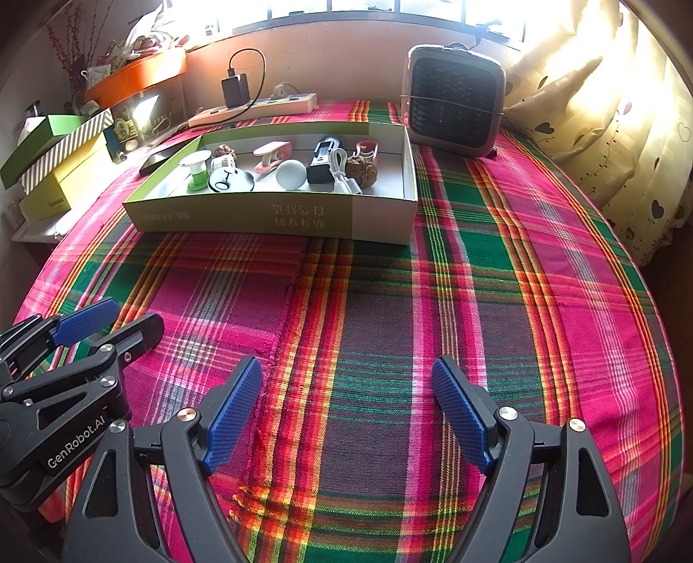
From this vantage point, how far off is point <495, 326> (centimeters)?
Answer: approx. 13.2 cm
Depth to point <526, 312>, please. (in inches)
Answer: approx. 5.4 in
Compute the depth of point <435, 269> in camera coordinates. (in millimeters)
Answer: approx. 157 mm
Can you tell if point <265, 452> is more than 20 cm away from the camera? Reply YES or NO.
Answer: NO
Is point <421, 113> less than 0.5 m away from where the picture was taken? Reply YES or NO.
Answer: YES
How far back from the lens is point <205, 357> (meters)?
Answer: approx. 0.124 m
